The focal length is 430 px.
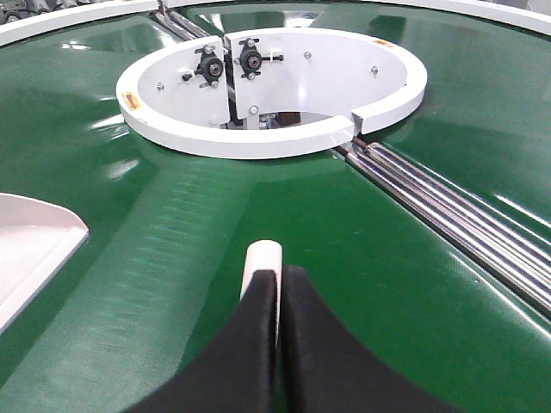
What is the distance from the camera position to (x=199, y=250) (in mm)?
525

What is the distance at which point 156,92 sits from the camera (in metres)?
0.956

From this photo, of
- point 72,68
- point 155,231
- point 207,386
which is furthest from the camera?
point 72,68

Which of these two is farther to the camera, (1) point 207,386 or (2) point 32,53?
(2) point 32,53

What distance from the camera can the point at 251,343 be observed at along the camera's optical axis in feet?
0.269

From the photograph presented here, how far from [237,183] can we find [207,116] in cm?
55.0

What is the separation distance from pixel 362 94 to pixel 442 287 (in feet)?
2.394

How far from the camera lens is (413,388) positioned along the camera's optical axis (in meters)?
0.068

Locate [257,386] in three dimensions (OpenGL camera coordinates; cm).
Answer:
(-0.3, -3.1, -6.8)

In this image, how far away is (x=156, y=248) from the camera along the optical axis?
530mm

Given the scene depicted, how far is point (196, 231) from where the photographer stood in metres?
0.553

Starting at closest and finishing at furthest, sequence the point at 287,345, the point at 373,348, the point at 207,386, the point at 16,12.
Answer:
the point at 207,386, the point at 287,345, the point at 373,348, the point at 16,12

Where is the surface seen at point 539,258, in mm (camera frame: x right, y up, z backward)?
(311, -80, -505)

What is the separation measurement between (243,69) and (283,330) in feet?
3.661

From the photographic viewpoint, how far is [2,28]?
1189 mm

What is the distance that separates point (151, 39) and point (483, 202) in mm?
1010

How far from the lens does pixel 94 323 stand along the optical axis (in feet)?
1.451

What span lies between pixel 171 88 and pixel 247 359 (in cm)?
100.7

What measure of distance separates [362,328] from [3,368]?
1.138 ft

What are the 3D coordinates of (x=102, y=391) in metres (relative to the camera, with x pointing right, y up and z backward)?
(-0.155, -0.180, -0.383)

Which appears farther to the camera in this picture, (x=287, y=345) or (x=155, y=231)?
(x=155, y=231)

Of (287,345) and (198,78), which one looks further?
(198,78)

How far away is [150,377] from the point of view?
39.3 cm
